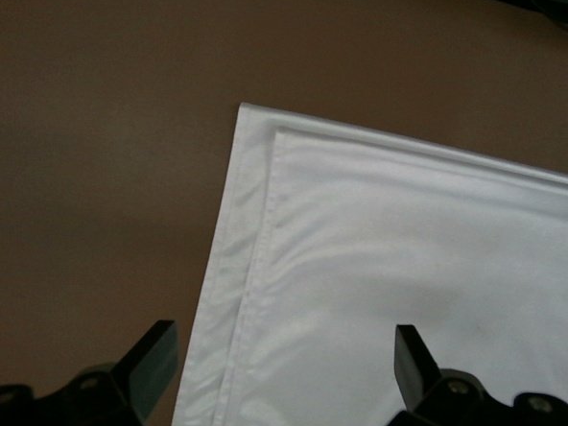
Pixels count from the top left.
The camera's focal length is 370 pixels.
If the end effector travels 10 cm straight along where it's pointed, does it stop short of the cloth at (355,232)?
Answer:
Yes.
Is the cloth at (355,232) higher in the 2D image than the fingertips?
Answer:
Yes.
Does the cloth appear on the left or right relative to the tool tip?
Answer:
Right.
